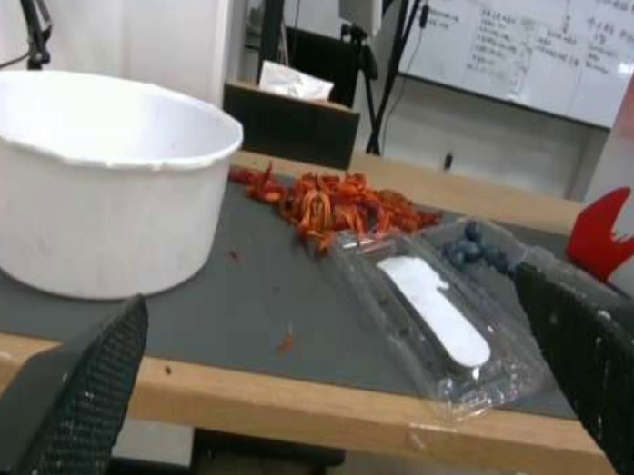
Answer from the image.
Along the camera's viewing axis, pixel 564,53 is 2.783 m out.
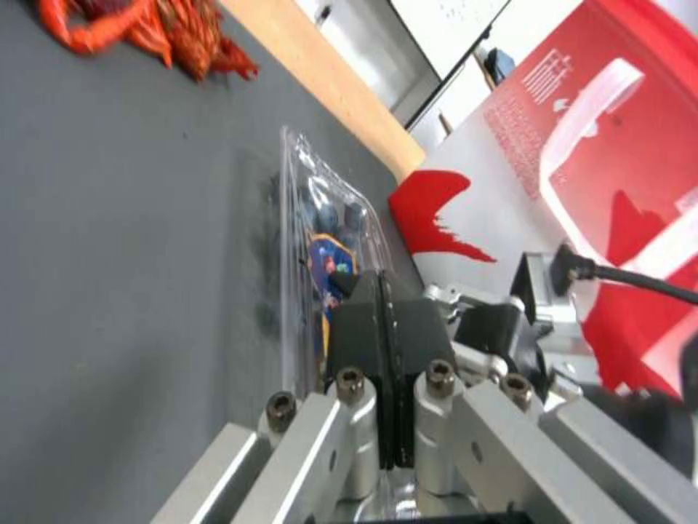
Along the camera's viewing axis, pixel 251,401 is 0.173 m out.
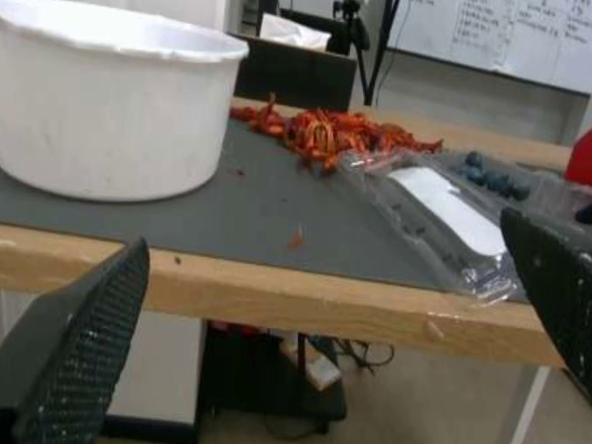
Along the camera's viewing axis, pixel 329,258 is 0.307 m out.
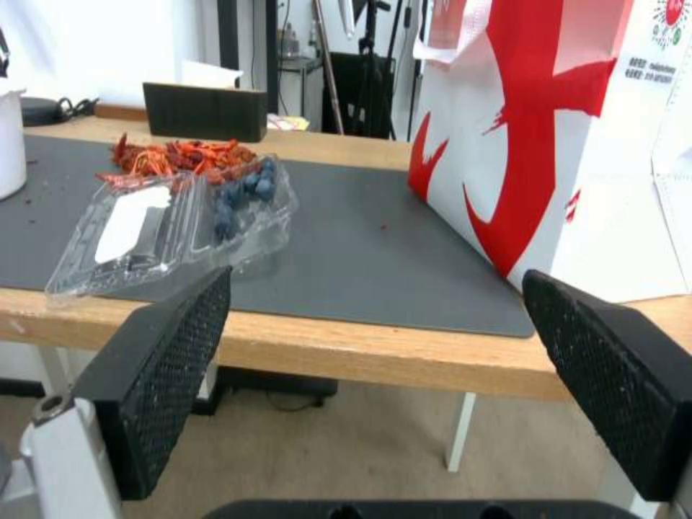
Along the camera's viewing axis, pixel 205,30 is 0.968 m out.
